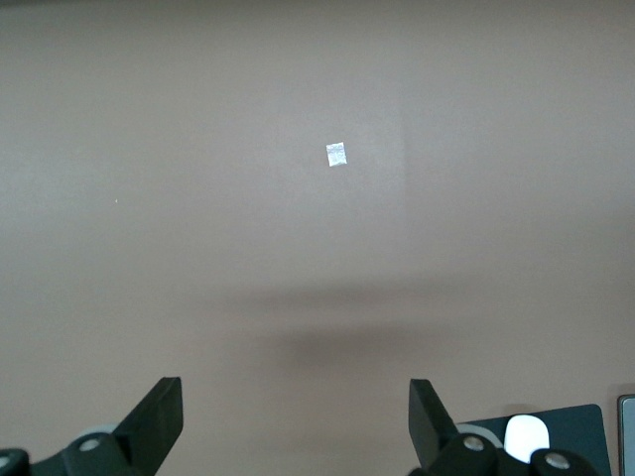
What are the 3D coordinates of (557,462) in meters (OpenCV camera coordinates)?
(0.058, 0.054, 0.094)

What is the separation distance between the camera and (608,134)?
496 millimetres

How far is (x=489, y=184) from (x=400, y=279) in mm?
174

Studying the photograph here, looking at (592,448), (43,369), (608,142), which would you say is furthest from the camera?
(43,369)

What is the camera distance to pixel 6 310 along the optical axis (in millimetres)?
584

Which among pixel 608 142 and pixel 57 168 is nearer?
pixel 608 142

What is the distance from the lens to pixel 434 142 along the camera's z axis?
0.51 m

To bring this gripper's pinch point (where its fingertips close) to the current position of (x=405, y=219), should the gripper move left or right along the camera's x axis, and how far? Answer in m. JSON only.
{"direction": "right", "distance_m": 0.126}

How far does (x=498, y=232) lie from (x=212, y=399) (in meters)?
0.48

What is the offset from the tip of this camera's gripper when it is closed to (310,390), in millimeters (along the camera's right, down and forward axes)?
(-5, 155, 398)

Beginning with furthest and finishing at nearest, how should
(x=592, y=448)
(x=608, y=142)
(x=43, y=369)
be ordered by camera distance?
(x=43, y=369) > (x=592, y=448) > (x=608, y=142)

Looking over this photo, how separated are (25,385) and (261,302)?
40.1cm

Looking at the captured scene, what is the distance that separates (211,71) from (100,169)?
0.695ft

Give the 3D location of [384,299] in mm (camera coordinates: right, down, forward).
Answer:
(90, 81, 540)

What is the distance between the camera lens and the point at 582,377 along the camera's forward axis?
0.53 m

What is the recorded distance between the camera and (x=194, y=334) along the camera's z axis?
1.855 feet

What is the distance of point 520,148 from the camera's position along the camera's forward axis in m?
0.51

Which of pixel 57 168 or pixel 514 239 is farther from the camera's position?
pixel 57 168

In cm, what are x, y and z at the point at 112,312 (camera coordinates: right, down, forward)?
(-31.1, 10.6, 57.1)

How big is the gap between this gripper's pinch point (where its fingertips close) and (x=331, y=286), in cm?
38.0

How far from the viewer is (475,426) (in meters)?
0.55

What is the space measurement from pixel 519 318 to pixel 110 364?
0.60 meters

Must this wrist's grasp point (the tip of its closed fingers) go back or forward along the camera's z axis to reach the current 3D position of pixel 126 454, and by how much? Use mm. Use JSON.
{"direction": "back", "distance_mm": 53}

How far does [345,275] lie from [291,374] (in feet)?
0.55

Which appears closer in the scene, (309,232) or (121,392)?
(309,232)

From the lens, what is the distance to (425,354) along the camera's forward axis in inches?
21.42

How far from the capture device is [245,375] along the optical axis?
0.57 meters
